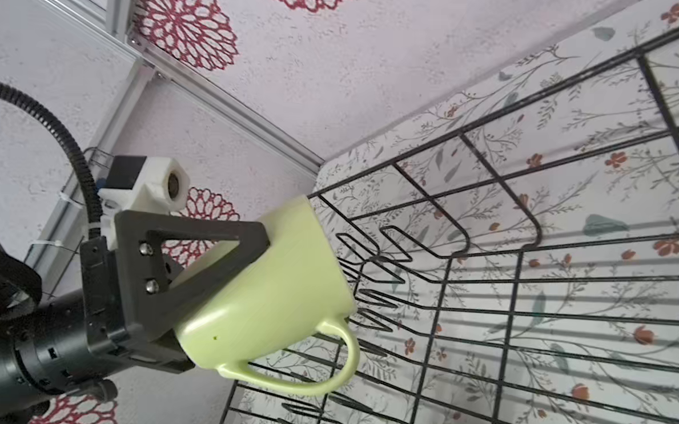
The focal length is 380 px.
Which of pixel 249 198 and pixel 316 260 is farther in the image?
pixel 249 198

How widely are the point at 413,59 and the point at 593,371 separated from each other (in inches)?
17.54

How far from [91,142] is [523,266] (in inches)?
26.76

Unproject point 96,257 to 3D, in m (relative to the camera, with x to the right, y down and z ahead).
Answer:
(-0.130, 0.023, 0.208)

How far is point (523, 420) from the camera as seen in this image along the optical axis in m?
0.270

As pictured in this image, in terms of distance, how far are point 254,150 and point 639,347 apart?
2.442ft

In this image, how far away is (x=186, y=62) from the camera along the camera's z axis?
750 millimetres

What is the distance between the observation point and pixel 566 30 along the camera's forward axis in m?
0.431

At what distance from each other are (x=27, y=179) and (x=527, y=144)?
2.365 feet

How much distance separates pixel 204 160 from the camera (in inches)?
30.90

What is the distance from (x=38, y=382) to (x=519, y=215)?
380 mm

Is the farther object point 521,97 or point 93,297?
point 521,97

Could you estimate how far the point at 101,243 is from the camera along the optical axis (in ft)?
0.690

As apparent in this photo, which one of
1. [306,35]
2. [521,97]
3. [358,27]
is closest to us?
[521,97]

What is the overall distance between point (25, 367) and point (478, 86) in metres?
0.509

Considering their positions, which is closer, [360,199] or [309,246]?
[309,246]

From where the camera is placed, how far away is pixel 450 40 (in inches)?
20.63

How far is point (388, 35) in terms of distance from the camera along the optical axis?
0.552 m

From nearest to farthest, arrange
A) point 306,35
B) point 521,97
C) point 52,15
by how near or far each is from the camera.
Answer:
1. point 521,97
2. point 306,35
3. point 52,15

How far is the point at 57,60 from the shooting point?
67.6 cm

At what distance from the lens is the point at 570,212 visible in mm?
318

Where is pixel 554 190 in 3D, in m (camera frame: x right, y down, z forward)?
(0.193, -0.017, 0.341)

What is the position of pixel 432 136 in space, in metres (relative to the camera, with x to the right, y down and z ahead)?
(0.129, -0.094, 0.536)
